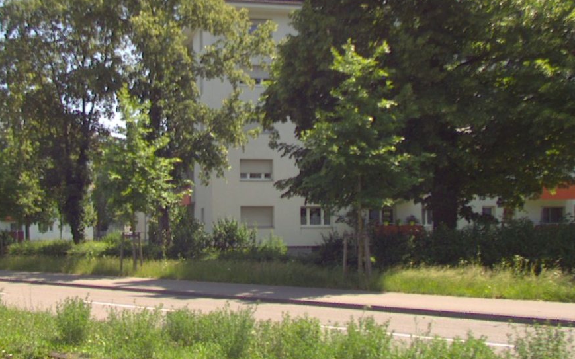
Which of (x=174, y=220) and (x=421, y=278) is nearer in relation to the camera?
(x=421, y=278)

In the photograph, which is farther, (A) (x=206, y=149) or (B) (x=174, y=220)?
(B) (x=174, y=220)

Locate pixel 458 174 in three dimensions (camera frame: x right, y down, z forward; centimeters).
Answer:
(543, -14, 2306)

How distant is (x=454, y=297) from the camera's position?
15230 millimetres

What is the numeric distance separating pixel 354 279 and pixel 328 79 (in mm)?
6377

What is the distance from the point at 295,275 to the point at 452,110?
6285 millimetres

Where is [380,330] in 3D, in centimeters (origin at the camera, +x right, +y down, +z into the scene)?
(136, 224, 1041)

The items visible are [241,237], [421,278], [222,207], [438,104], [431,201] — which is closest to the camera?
[421,278]

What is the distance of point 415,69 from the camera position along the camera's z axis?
20275 millimetres

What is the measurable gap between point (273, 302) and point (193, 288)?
318cm

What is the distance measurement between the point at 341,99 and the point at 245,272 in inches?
210

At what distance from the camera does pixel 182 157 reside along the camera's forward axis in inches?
1041

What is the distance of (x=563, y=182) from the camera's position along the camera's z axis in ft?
86.6

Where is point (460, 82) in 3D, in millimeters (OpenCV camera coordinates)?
(4835, -2672, 20534)

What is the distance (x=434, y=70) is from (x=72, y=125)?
15947 millimetres

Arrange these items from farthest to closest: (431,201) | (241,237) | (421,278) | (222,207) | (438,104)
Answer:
(222,207) > (241,237) > (431,201) > (438,104) > (421,278)

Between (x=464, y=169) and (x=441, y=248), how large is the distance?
4070 mm

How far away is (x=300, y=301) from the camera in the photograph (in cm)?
1462

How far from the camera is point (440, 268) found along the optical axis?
19930 millimetres

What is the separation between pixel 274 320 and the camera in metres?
11.5

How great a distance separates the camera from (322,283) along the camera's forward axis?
56.8 feet

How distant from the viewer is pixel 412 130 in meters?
20.6

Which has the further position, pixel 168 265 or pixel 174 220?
pixel 174 220
